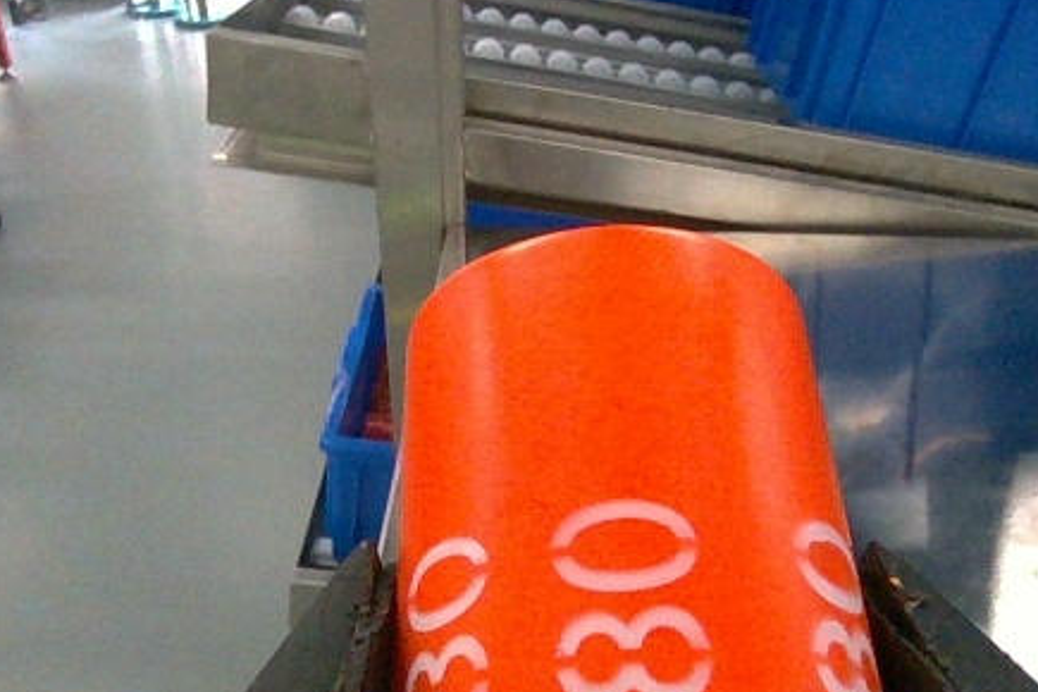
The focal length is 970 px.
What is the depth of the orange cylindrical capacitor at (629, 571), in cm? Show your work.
Real size ≈ 4.0 cm
Opposite edges: (397, 571), (855, 571)
Size in pixels = 855 - 397 = 458 px
Distance = focal length * real size / size in pixels = 970 * 4.0 / 458 = 8.5 cm
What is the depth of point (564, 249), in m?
0.095
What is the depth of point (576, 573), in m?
0.076
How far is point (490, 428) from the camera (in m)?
0.086
